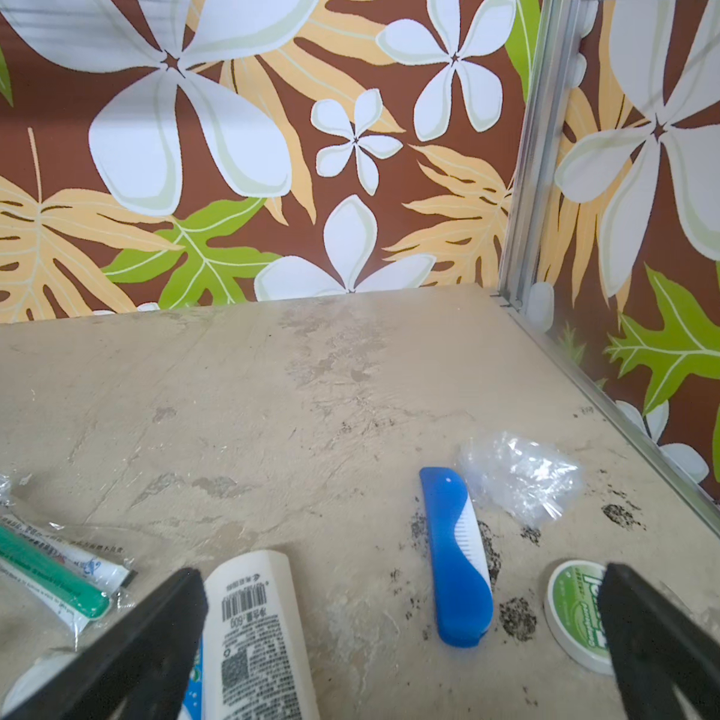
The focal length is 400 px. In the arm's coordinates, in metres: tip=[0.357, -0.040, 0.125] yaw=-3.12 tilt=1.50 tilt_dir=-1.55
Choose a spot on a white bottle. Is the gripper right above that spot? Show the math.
White bottle: pixel (256, 636)
Where the gripper would land: below the image
Gap right in the image ≈ -0.058 m
Gap up in the image ≈ 0.034 m
Image right, in the arm's axes = (cos(yaw), sin(yaw)) = (cos(-3.12), sin(-3.12)) = (-1.000, -0.022)
Image up, in the arm's axes = (-sin(yaw), cos(yaw)) = (0.022, -1.000)
Move = gap right * image right + gap up * image up = -0.058 * (-1.000, -0.022) + 0.034 * (0.022, -1.000) = (0.059, -0.033) m
Goal = tip + move = (0.357, -0.040) + (0.059, -0.033) = (0.416, -0.073) m
Distance to move = sqrt(0.059^2 + (-0.033)^2) = 0.068 m
Lined up (within 0.02 m)? 0.068 >= 0.02, so no
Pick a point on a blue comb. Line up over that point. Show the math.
Blue comb: pixel (456, 561)
Where the gripper would land: below the image
Gap right in the image ≈ 0.033 m
Gap up in the image ≈ 0.078 m
Image right, in the arm's axes = (cos(yaw), sin(yaw)) = (cos(-3.12), sin(-3.12)) = (-1.000, -0.022)
Image up, in the arm's axes = (-sin(yaw), cos(yaw)) = (0.022, -1.000)
Move = gap right * image right + gap up * image up = 0.033 * (-1.000, -0.022) + 0.078 * (0.022, -1.000) = (-0.031, -0.079) m
Goal = tip + move = (0.357, -0.040) + (-0.031, -0.079) = (0.326, -0.119) m
Distance to move = sqrt((-0.031)^2 + (-0.079)^2) = 0.085 m
Lined up to begin with (within 0.02 m)? 0.085 >= 0.02, so no
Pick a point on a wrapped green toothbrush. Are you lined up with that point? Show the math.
Wrapped green toothbrush: pixel (30, 564)
Where the gripper would land: below the image
Gap right in the image ≈ -0.179 m
Gap up in the image ≈ 0.064 m
Image right, in the arm's axes = (cos(yaw), sin(yaw)) = (cos(-3.12), sin(-3.12)) = (-1.000, -0.022)
Image up, in the arm's axes = (-sin(yaw), cos(yaw)) = (0.022, -1.000)
Move = gap right * image right + gap up * image up = -0.179 * (-1.000, -0.022) + 0.064 * (0.022, -1.000) = (0.180, -0.060) m
Goal = tip + move = (0.357, -0.040) + (0.180, -0.060) = (0.537, -0.100) m
Distance to move = sqrt(0.180^2 + (-0.060)^2) = 0.190 m
Lined up (within 0.02 m)? 0.190 >= 0.02, so no
